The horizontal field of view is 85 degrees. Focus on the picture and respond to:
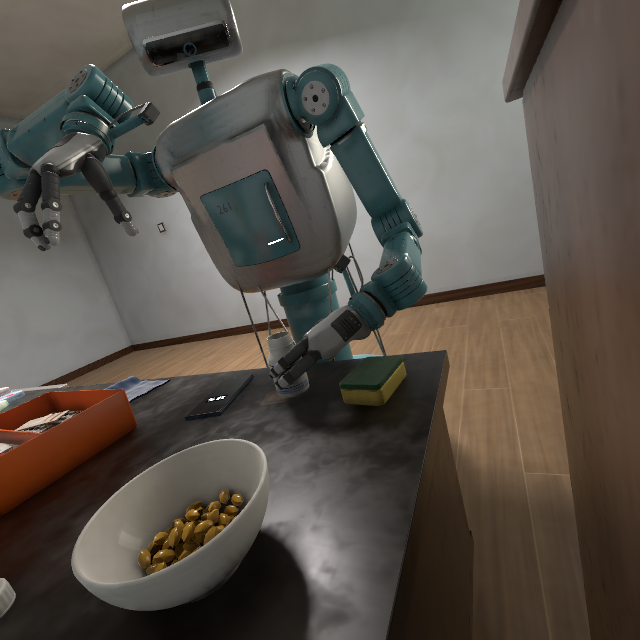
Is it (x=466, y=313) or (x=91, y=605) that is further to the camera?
(x=466, y=313)

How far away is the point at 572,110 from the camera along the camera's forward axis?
175 millimetres

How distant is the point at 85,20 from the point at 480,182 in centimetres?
300.6

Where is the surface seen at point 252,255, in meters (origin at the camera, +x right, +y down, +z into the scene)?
(-0.165, -0.157, 0.855)

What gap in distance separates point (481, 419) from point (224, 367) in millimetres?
1835

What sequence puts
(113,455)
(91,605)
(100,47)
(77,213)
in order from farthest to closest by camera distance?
(77,213) > (100,47) > (113,455) > (91,605)

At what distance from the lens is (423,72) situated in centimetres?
219.9

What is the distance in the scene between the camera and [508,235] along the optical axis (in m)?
2.301

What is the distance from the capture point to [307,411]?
0.510m

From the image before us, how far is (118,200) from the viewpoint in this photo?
19.92 inches

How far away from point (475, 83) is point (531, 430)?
2084 millimetres

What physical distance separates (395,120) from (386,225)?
6.533 feet

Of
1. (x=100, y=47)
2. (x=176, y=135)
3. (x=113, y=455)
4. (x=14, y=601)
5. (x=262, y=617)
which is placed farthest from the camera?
(x=100, y=47)

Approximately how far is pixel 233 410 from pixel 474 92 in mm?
2433

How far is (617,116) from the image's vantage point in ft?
0.407

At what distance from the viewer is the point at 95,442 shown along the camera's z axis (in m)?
0.563

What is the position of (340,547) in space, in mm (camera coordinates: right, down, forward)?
(16, 179, 276)

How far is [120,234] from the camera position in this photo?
3.688 meters

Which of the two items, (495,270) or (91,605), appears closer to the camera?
(91,605)

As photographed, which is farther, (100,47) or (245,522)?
(100,47)

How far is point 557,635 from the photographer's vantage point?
564 millimetres

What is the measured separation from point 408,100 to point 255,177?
2.024 metres

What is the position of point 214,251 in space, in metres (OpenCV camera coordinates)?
(-0.280, -0.182, 0.929)
